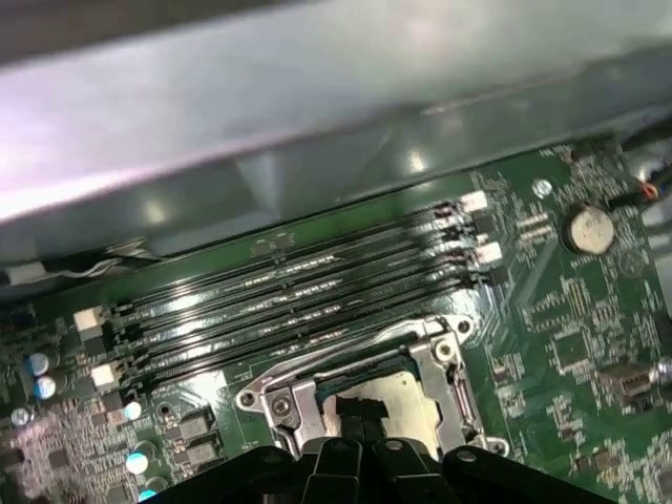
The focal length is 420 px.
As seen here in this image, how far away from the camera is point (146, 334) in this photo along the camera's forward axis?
16.1 cm

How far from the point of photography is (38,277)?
0.12m

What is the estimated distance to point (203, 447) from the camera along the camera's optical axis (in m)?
0.16

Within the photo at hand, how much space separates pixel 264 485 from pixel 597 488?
17.0 cm

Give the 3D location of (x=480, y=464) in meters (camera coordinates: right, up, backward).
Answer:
(0.036, -0.051, -0.102)

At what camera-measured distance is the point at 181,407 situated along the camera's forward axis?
166mm

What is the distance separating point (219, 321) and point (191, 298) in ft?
0.05

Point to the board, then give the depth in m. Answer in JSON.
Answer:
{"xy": [567, 316], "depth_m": 0.185}

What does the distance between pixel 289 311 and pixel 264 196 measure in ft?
0.22

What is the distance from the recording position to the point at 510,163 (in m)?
0.18

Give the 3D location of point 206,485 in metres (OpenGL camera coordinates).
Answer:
(-0.029, -0.051, -0.092)

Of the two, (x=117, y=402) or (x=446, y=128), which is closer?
(x=446, y=128)

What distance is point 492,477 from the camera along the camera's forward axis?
0.326ft

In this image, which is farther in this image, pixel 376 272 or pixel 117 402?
pixel 376 272

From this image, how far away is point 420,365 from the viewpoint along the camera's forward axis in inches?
6.67

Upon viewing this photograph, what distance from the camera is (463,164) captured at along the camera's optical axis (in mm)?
168

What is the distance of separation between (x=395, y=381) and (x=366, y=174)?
0.290 feet

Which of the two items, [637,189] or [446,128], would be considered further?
[637,189]
